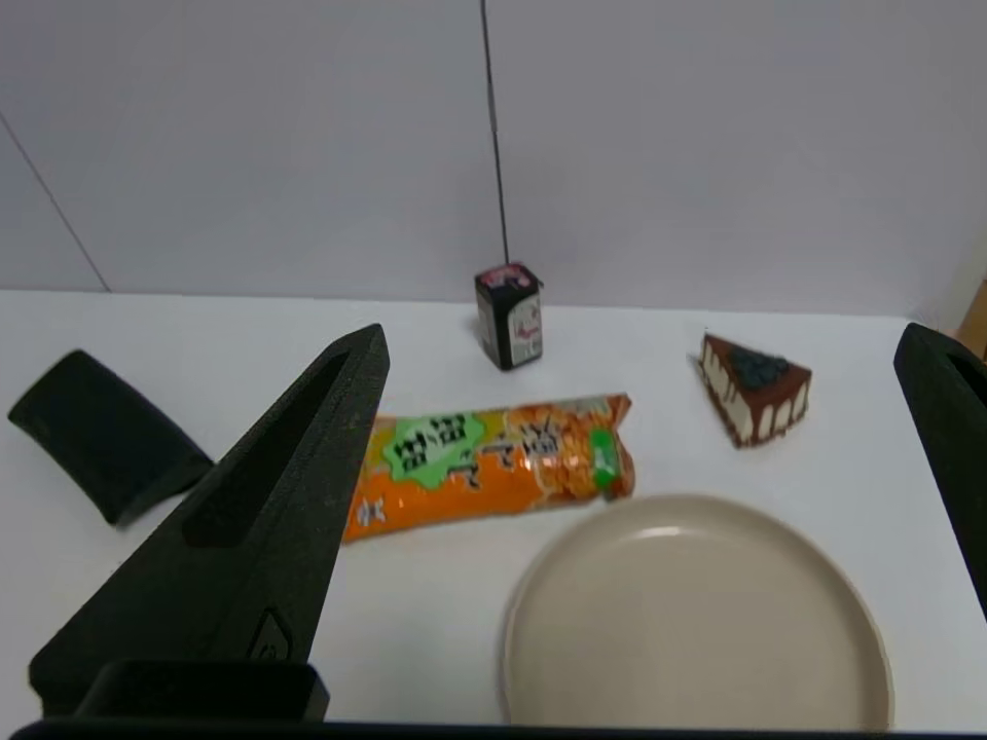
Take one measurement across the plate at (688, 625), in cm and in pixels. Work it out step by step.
True size ≈ 20.5 cm
Edge pixels: (510, 609), (868, 614)
Size in pixels = √((868 - 510)² + (614 - 609)²) = 358 px
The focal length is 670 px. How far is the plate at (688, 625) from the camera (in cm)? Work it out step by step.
Distance = focal length × true size / size in pixels = 670 × 20.5 / 358 = 38.4 cm
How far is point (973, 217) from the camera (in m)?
0.556
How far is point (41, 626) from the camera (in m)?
0.407
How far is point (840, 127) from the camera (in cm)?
51.2
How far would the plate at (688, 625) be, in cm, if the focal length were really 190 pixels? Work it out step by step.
Distance = focal length × true size / size in pixels = 190 × 20.5 / 358 = 10.9 cm
